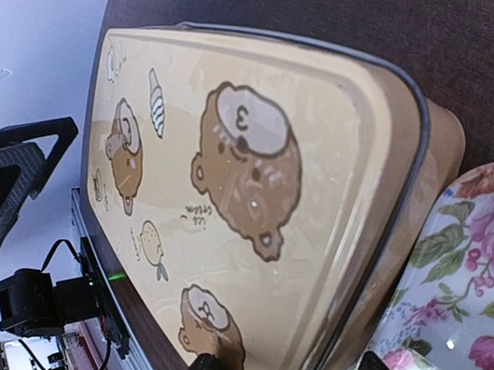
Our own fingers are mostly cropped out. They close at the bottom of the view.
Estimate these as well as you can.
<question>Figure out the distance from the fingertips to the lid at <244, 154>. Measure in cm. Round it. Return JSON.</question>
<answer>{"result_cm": 7}</answer>
